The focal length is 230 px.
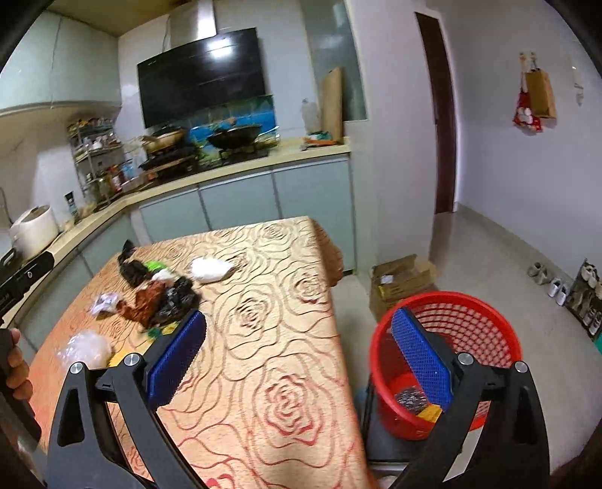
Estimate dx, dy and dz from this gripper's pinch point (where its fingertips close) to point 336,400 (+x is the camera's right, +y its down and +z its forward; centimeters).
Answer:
(3.5, 11.1, 5.7)

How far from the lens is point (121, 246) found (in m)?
0.891

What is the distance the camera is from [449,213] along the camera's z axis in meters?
1.939

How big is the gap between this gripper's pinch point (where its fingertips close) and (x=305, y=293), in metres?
0.207

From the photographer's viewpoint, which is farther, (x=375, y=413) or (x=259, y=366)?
(x=375, y=413)

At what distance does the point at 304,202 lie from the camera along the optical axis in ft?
3.696

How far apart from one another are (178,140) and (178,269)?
99.6 centimetres

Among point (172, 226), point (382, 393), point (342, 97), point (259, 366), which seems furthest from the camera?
point (172, 226)

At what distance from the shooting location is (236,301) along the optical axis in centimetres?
34.1

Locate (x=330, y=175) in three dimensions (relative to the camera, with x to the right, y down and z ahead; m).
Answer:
(0.152, -0.350, 1.080)

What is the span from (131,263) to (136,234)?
0.855 metres

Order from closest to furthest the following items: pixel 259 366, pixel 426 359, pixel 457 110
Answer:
pixel 426 359
pixel 259 366
pixel 457 110

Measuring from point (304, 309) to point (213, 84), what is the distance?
58.08 inches

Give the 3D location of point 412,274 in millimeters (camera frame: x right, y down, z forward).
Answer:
(547, 128, 1015)

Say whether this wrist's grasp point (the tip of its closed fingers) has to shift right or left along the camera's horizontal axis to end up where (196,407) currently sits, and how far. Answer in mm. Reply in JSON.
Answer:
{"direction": "left", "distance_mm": 112}

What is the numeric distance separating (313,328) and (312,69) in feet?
5.370

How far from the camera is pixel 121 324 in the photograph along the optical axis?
1.014 feet

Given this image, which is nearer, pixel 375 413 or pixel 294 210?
pixel 375 413

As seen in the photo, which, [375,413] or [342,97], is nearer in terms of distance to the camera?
[375,413]

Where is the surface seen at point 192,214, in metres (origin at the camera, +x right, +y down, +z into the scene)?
(-0.528, -0.160, 1.057)

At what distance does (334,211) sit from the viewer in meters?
1.175

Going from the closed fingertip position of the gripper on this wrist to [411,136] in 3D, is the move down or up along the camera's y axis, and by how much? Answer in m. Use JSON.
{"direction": "up", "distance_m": 0.480}

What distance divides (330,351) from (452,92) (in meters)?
2.367

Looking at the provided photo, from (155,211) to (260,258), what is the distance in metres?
0.897

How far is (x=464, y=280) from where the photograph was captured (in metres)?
1.155

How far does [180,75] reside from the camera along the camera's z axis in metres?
1.019

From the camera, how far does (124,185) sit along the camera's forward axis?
3.656 feet
